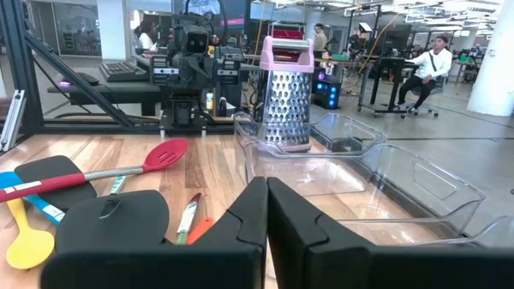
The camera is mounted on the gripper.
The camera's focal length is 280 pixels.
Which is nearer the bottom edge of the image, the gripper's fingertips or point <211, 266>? Point <211, 266>.
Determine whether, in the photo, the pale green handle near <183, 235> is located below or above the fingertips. Below.
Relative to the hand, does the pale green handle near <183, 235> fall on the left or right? Left.
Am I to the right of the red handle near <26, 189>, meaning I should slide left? Yep.
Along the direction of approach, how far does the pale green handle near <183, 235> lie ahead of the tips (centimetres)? 19.4 centimetres.
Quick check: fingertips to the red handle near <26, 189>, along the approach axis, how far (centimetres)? 22.6 centimetres.
